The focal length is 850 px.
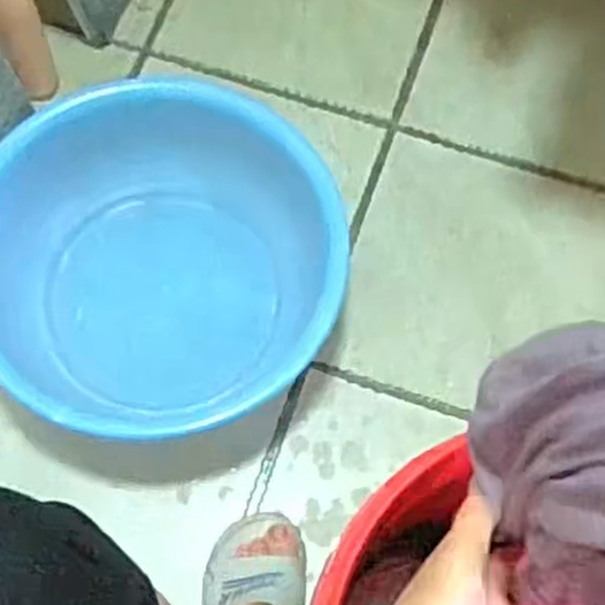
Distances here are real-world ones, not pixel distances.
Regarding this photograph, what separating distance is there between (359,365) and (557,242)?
254 mm

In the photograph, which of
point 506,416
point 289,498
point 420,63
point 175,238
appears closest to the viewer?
point 506,416

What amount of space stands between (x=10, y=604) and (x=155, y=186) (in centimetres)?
59.2

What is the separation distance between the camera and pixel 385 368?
2.886 ft

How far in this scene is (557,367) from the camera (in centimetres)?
36.3

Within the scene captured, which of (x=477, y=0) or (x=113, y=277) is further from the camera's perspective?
(x=477, y=0)

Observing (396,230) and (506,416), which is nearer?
(506,416)

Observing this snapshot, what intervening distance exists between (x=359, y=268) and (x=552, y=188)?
236 millimetres

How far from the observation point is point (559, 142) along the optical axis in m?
1.00

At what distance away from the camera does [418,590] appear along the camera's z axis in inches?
15.79

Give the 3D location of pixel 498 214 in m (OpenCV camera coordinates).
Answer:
(0.211, -0.091, 0.957)

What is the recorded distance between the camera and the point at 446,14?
1061mm

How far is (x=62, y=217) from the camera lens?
859 mm

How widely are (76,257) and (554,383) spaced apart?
2.001 feet

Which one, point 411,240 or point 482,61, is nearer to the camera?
point 411,240

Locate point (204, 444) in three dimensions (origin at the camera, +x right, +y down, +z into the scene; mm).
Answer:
(-98, 142, 835)

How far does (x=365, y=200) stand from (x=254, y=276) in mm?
149

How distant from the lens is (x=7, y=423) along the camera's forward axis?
0.83m

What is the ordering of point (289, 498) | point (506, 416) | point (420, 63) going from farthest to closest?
point (420, 63), point (289, 498), point (506, 416)

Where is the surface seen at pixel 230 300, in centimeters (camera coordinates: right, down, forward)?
(-7.8, 0.1, 92.0)

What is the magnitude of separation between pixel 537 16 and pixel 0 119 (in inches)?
24.63

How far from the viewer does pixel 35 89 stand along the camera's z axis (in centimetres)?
96.8

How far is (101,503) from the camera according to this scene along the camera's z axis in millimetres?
811
